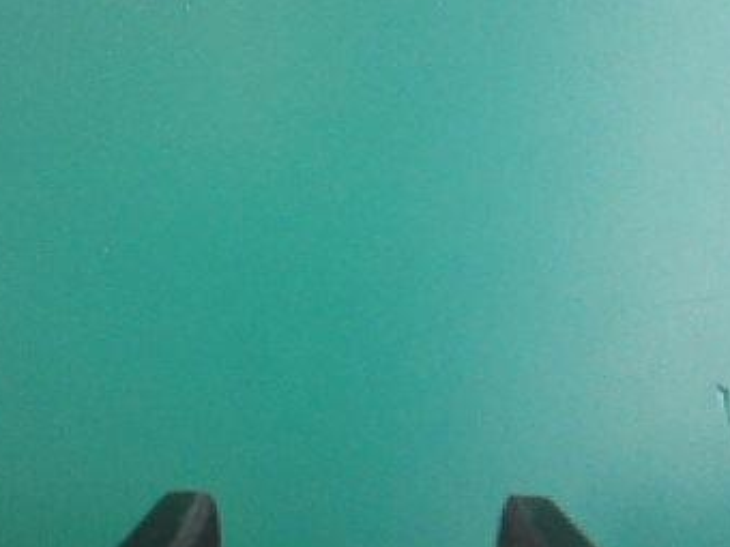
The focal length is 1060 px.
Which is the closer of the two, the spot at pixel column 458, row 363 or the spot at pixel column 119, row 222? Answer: The spot at pixel column 458, row 363
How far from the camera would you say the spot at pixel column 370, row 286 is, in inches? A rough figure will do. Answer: 10 inches
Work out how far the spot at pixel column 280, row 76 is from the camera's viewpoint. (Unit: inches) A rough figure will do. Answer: 11 inches
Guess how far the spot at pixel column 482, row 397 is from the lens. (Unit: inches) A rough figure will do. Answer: 9 inches
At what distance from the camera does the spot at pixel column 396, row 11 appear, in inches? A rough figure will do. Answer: 11 inches
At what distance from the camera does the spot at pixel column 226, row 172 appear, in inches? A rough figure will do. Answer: 11 inches
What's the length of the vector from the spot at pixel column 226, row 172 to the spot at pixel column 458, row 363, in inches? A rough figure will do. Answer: 3 inches
